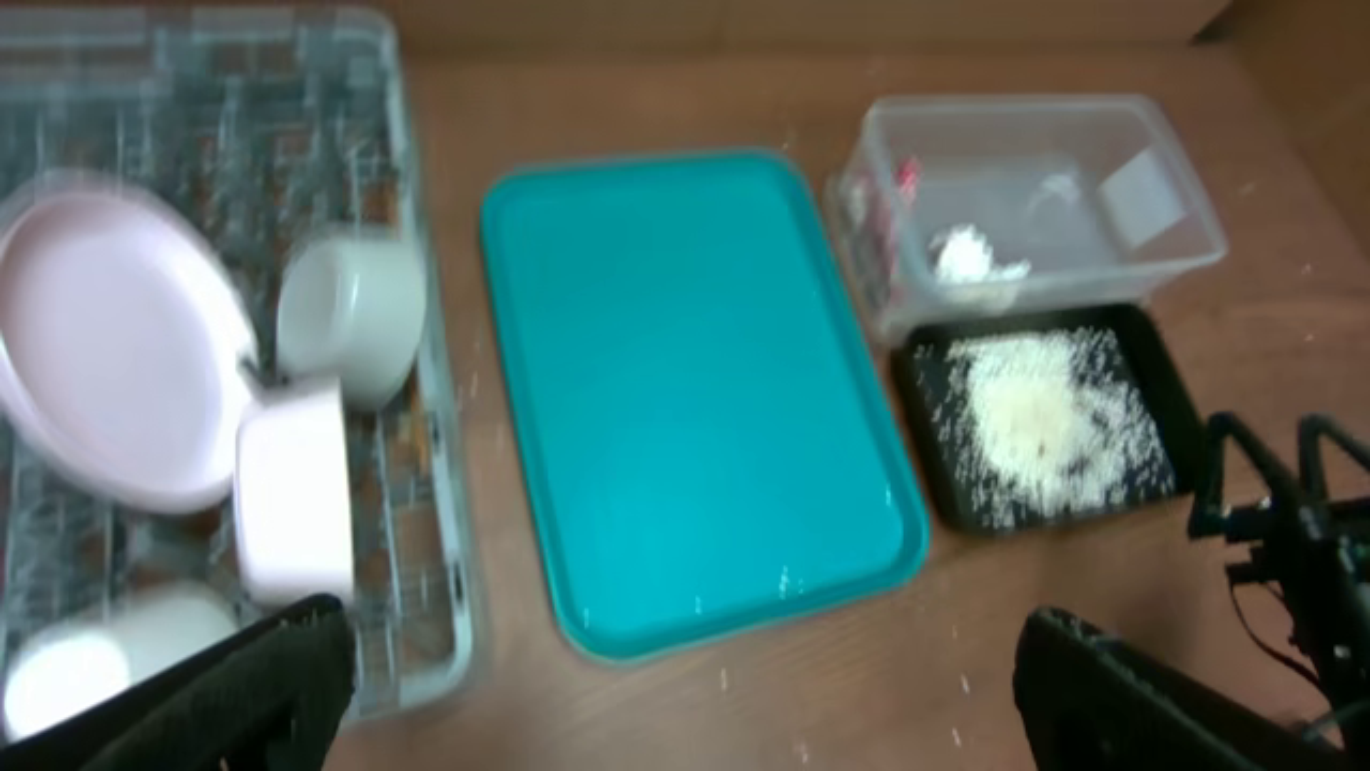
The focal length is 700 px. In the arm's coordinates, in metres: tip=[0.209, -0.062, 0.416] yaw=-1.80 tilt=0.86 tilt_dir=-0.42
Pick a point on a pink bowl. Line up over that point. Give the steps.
Pink bowl: pixel (292, 493)
Going straight down, the gripper lands at: (547, 661)
Gap right in the image: about -0.136 m
Gap up in the image: about 0.073 m
Image right, in the arm's axes = (cos(yaw), sin(yaw)) = (cos(-1.80), sin(-1.80)) = (-0.227, -0.974)
Image up, in the arm's axes = (-sin(yaw), cos(yaw)) = (0.974, -0.227)
Move = gap right * image right + gap up * image up = -0.136 * (-0.227, -0.974) + 0.073 * (0.974, -0.227) = (0.102, 0.116) m
Goal = tip + move = (0.209, -0.062) + (0.102, 0.116) = (0.311, 0.054) m
Length of the move = sqrt(0.102^2 + 0.116^2) = 0.154 m
Lined up already (within 0.02 m)? 0.154 >= 0.02, so no
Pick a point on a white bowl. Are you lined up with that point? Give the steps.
White bowl: pixel (347, 320)
Going straight down, the gripper lands at: (547, 661)
Gap right in the image: about -0.140 m
Gap up in the image: about 0.189 m
Image right, in the arm's axes = (cos(yaw), sin(yaw)) = (cos(-1.80), sin(-1.80)) = (-0.227, -0.974)
Image up, in the arm's axes = (-sin(yaw), cos(yaw)) = (0.974, -0.227)
Move = gap right * image right + gap up * image up = -0.140 * (-0.227, -0.974) + 0.189 * (0.974, -0.227) = (0.216, 0.093) m
Goal = tip + move = (0.209, -0.062) + (0.216, 0.093) = (0.425, 0.031) m
Length of the move = sqrt(0.216^2 + 0.093^2) = 0.235 m
Lined up (within 0.02 m)? 0.235 >= 0.02, so no
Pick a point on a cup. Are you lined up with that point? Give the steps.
Cup: pixel (108, 652)
Going straight down, the gripper lands at: (547, 661)
Gap right in the image: about -0.216 m
Gap up in the image: about 0.000 m
Image right, in the arm's axes = (cos(yaw), sin(yaw)) = (cos(-1.80), sin(-1.80)) = (-0.227, -0.974)
Image up, in the arm's axes = (-sin(yaw), cos(yaw)) = (0.974, -0.227)
Move = gap right * image right + gap up * image up = -0.216 * (-0.227, -0.974) + 0.000 * (0.974, -0.227) = (0.049, 0.210) m
Goal = tip + move = (0.209, -0.062) + (0.049, 0.210) = (0.258, 0.148) m
Length of the move = sqrt(0.049^2 + 0.210^2) = 0.216 m
Lined up (within 0.02 m)? 0.216 >= 0.02, so no
